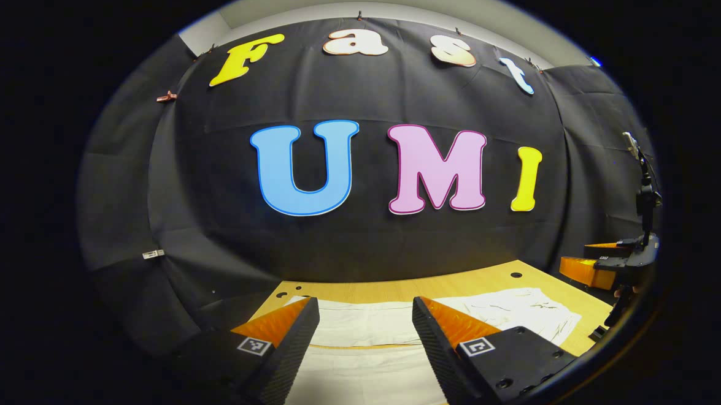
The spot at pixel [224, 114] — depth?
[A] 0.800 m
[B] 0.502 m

B

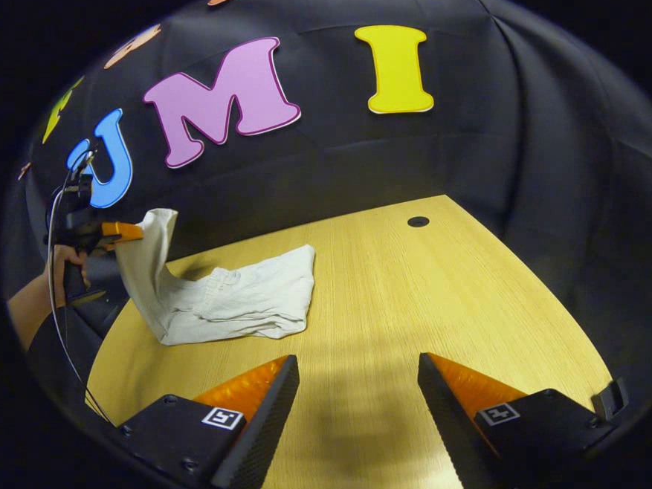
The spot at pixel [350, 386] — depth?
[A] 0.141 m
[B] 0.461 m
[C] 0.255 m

C

